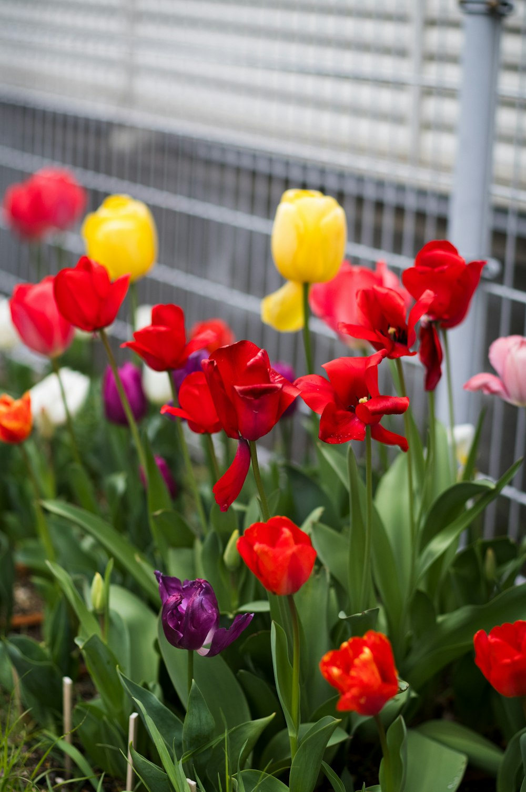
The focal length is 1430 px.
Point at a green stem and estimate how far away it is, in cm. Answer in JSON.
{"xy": [408, 455], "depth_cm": 96.7}
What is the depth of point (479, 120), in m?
1.30
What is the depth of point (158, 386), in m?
1.43
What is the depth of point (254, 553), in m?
0.80
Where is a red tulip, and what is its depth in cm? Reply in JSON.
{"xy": [244, 405], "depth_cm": 81.2}
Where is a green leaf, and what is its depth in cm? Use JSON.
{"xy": [282, 673], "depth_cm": 89.7}
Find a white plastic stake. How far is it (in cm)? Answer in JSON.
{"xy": [67, 718], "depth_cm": 104.7}
